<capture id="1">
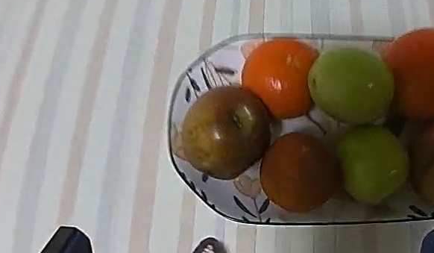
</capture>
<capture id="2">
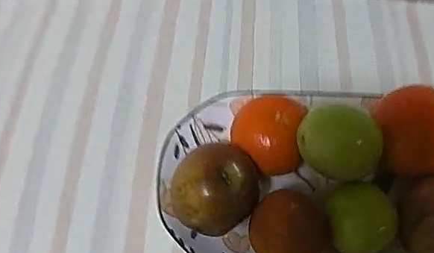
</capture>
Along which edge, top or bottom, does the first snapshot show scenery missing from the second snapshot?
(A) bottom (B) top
A
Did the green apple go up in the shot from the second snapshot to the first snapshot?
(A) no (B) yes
B
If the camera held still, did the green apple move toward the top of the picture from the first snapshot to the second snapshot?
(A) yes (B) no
B
